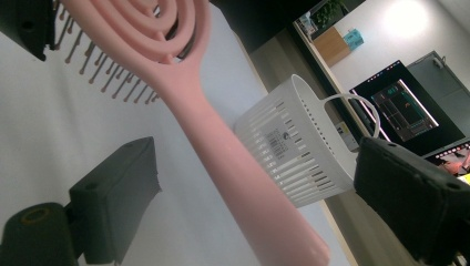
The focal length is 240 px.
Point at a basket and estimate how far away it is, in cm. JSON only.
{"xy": [287, 134], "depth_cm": 26.1}
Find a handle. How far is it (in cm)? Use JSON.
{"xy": [286, 243], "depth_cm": 9.4}
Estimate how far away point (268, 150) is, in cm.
27.4
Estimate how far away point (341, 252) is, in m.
0.387
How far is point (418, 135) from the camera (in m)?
1.497
